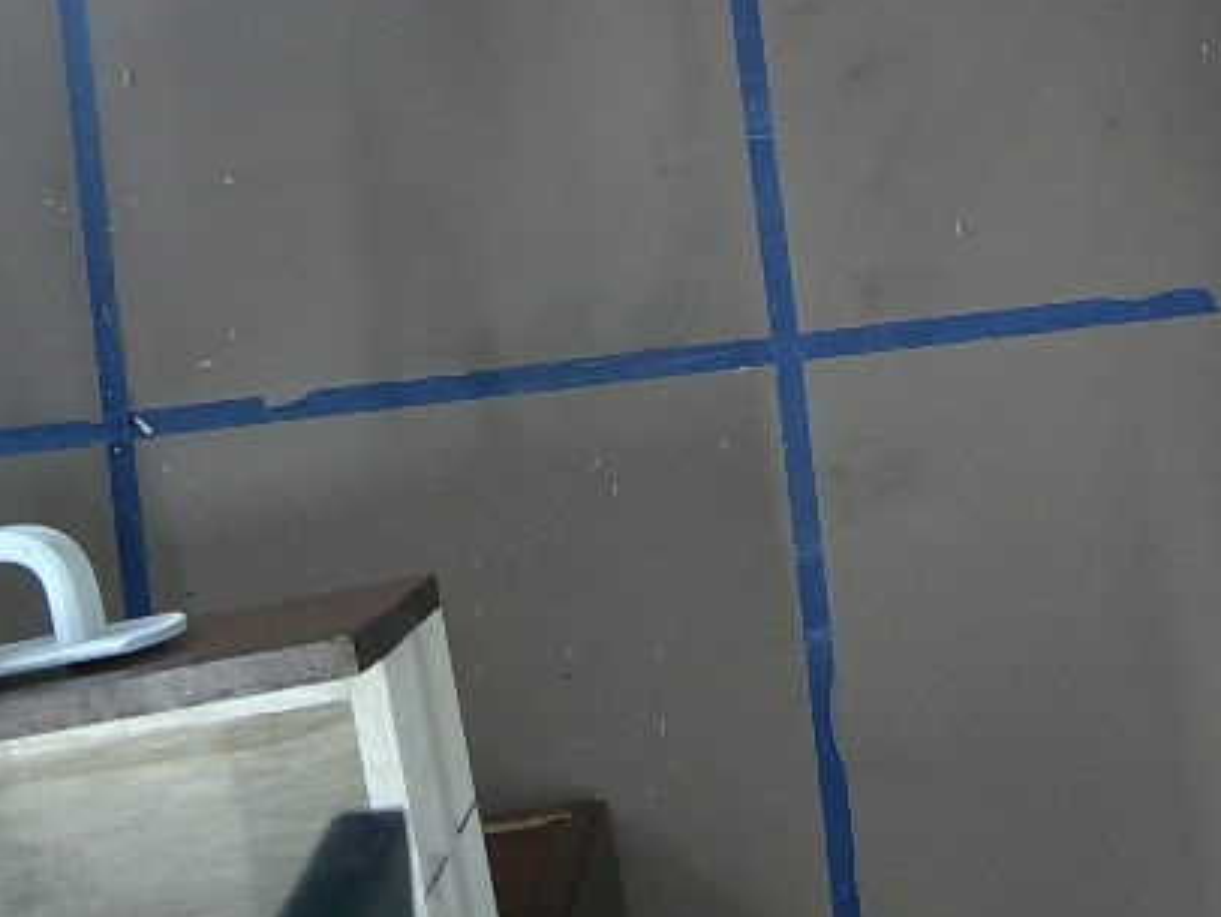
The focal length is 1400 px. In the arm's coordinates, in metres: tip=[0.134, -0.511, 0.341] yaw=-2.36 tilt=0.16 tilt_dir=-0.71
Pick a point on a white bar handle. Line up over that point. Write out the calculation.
White bar handle: at (49, 554)
Going straight down, the gripper lands at: (780, 549)
Offset right in the picture ≈ -0.209 m
Offset up in the picture ≈ 0.013 m
Picture right, in the arm's axes = (cos(yaw), sin(yaw)) = (cos(-2.36), sin(-2.36)) = (-0.710, -0.704)
Picture up, in the arm's axes = (-sin(yaw), cos(yaw)) = (0.704, -0.710)
Move = offset right · picture right + offset up · picture up = -0.209 · (-0.710, -0.704) + 0.013 · (0.704, -0.710) = (0.158, 0.138) m
New position = tip + move = (0.134, -0.511) + (0.158, 0.138) = (0.292, -0.373) m
Length of the move = √(0.158² + 0.138²) = 0.210 m
Lined up to begin with (within 0.02 m)? 0.210 ≥ 0.02, so no
